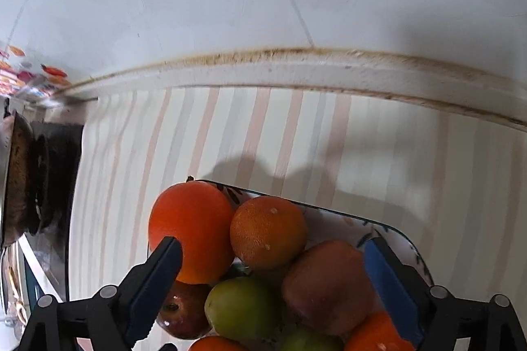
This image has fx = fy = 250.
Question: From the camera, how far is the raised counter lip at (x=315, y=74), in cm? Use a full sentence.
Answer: From the lens, the raised counter lip at (x=315, y=74) is about 20.6 centimetres away.

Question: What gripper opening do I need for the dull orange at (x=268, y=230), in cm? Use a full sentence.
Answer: A grasp on the dull orange at (x=268, y=230) requires a jaw opening of about 5.4 centimetres.

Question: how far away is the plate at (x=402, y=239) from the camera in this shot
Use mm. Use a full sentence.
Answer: The plate at (x=402, y=239) lies at roughly 158 millimetres from the camera.

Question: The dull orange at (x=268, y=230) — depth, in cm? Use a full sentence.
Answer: Looking through the camera, the dull orange at (x=268, y=230) is about 15.6 centimetres away.

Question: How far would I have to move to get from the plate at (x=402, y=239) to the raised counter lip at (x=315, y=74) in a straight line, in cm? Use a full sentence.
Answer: Measured in 3D, the distance from the plate at (x=402, y=239) to the raised counter lip at (x=315, y=74) is 15.1 centimetres.

